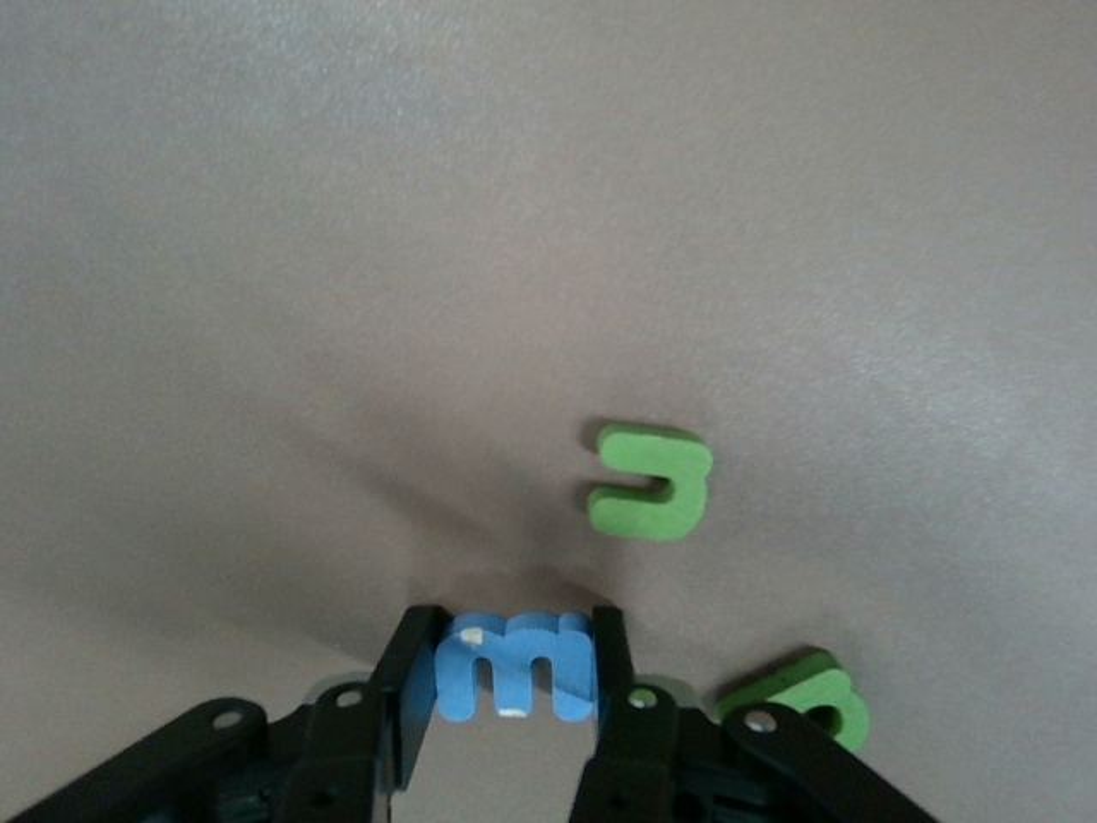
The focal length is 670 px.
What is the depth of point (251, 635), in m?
0.16
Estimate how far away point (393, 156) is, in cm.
13.2
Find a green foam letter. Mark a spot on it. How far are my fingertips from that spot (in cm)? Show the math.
Where the fingertips would meet: at (512, 670), depth ≈ 16.4 cm
Green foam letter: at (686, 486), depth ≈ 14.1 cm
Forward = object depth - fingertip depth = 14.1 - 16.4 = -2.3 cm
Right of the fingertips ≈ 3.8 cm
Down from the fingertips ≈ -4.8 cm
Straight-line distance = √(forward² + right² + down²) = √((-2.3)² + 3.8² + (-4.8)²) = 6.5 cm
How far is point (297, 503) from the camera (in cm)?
14.9
